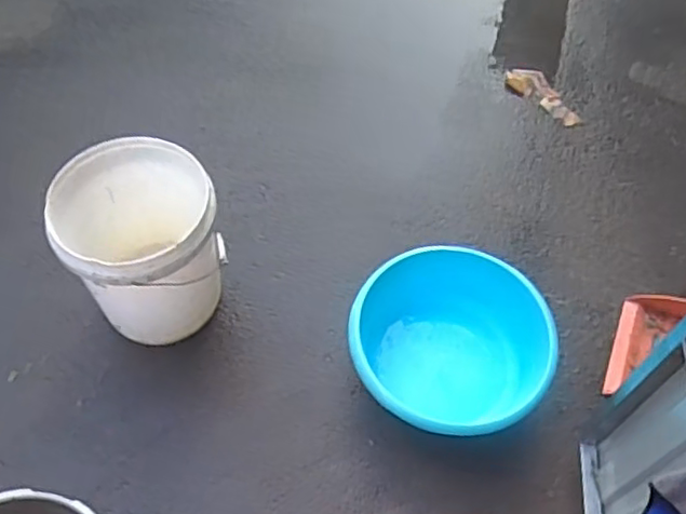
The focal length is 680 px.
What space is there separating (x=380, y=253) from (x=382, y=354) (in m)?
0.27

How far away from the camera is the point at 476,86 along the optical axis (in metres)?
1.90

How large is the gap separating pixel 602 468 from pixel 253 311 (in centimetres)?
78.6

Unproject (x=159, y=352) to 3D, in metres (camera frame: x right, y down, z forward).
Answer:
(-0.399, 0.208, 1.484)

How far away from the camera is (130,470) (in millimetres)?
1380

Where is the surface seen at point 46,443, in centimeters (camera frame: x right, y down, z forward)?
(-59.9, 37.7, 138.0)

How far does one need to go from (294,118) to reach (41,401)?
97.0cm

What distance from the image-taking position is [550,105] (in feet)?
6.15

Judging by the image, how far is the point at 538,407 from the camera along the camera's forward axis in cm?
140.8

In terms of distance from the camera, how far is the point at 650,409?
3.994 ft

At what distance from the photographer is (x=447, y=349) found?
1.50 meters

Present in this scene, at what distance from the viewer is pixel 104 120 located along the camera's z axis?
1.88m

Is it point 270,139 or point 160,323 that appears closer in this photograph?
point 160,323

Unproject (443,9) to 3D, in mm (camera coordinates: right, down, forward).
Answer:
(301, -743, 2052)

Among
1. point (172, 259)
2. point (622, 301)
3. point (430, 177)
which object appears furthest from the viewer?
point (430, 177)

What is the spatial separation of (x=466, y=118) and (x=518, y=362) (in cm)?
71.1

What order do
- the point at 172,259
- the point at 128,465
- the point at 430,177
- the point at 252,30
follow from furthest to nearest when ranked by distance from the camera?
the point at 252,30
the point at 430,177
the point at 128,465
the point at 172,259

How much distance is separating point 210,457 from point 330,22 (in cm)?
129.1

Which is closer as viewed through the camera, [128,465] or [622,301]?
[128,465]

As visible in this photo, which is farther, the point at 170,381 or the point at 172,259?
the point at 170,381

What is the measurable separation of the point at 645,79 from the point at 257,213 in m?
1.17

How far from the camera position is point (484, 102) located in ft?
6.17

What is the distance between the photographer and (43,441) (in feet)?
4.53
